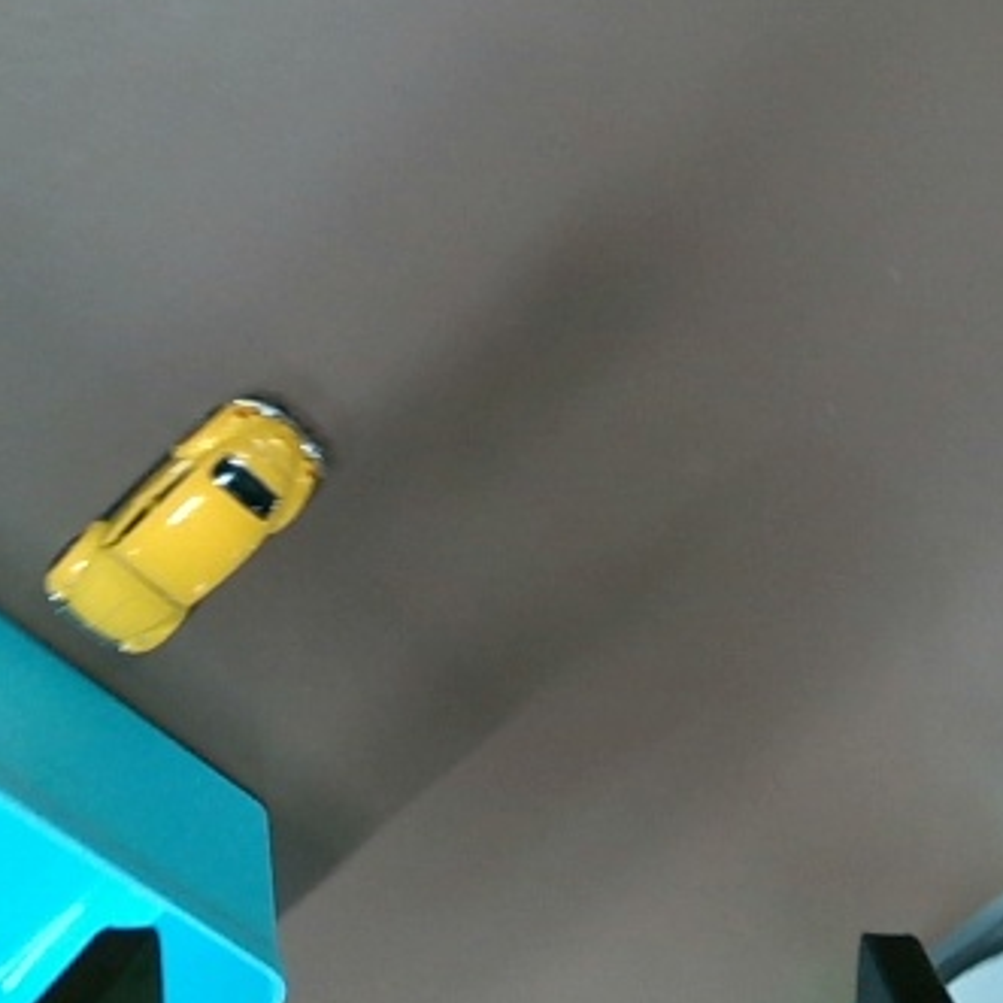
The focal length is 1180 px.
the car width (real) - 45 mm
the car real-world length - 107 mm
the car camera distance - 408 mm
